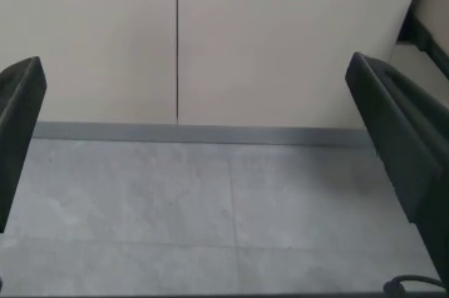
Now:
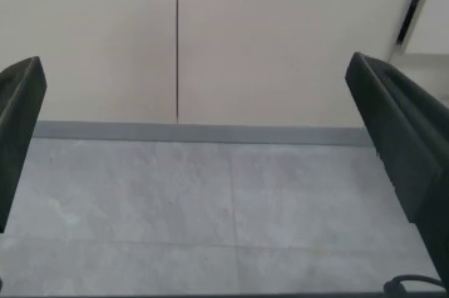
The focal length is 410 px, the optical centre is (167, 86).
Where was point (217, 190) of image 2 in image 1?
[217, 191]
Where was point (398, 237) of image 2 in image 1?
[397, 238]
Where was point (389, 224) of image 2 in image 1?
[389, 225]
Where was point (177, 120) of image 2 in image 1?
[177, 121]
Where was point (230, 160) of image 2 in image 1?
[230, 161]
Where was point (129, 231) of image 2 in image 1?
[129, 231]
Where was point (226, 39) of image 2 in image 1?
[226, 40]
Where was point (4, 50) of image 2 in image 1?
[4, 51]
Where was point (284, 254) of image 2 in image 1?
[283, 255]
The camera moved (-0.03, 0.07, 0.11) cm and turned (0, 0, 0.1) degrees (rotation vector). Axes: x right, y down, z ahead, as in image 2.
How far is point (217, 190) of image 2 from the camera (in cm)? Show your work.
Same point in image 1: (217, 191)
Lens distortion: small
With the camera's turn undone = (217, 191) rotated by (0, 0, -0.1) degrees = (217, 191)
Disparity in y = 191 − 190 = 1 px, too small to triangulate
Depth by eye ≈ 95.7 cm
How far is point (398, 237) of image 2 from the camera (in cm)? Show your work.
Same point in image 1: (397, 238)
Lens distortion: small
With the camera's turn undone = (397, 238) rotated by (0, 0, -0.1) degrees = (397, 238)
Disparity in x = 397 − 398 = -1 px, too small to triangulate
Depth by eye ≈ 85.9 cm
